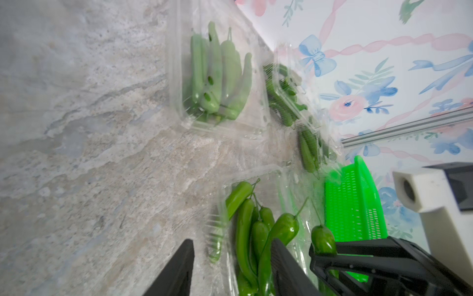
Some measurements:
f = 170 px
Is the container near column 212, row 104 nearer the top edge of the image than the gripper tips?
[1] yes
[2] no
1
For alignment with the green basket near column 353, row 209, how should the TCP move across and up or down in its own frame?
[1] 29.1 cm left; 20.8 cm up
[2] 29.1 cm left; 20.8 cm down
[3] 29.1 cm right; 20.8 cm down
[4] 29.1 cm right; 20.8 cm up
3
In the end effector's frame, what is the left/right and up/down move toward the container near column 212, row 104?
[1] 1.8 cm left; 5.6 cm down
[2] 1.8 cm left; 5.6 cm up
2
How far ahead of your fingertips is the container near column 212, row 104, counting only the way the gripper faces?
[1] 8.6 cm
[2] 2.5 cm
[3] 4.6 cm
1
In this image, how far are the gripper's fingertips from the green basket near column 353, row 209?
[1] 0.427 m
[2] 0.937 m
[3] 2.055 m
1
